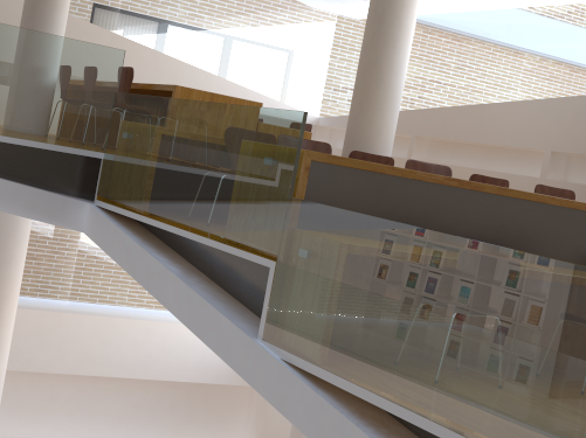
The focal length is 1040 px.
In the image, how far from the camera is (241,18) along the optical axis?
13.0 meters

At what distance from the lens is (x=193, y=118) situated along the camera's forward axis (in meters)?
6.42

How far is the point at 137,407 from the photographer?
13.3 meters

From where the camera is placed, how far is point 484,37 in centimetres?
1081

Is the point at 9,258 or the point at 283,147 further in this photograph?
the point at 9,258

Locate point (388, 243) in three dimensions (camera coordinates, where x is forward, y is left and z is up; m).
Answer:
(4.67, -0.43, -0.11)

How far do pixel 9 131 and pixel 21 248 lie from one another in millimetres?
3004

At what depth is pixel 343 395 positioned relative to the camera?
197 inches

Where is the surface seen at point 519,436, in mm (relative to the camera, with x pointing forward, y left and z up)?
(3894, -844, -809)

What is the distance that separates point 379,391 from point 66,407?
8940 millimetres

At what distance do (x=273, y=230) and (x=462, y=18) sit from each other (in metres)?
6.42

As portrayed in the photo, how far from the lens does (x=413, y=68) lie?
468 inches

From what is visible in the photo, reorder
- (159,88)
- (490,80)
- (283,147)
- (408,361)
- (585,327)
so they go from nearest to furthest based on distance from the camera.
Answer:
(585,327) < (408,361) < (283,147) < (159,88) < (490,80)

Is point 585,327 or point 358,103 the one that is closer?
point 585,327

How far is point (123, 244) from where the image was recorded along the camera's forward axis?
6.97m

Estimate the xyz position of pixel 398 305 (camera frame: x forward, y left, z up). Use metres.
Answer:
(4.57, -0.46, -0.38)

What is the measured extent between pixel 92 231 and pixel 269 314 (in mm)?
2441

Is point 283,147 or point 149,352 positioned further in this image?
point 149,352

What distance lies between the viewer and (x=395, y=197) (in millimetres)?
5733

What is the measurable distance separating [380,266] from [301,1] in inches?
361

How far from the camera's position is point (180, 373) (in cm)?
1300

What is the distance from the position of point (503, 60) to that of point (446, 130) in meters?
0.97

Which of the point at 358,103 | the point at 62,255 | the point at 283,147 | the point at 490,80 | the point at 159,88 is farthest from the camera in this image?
the point at 62,255
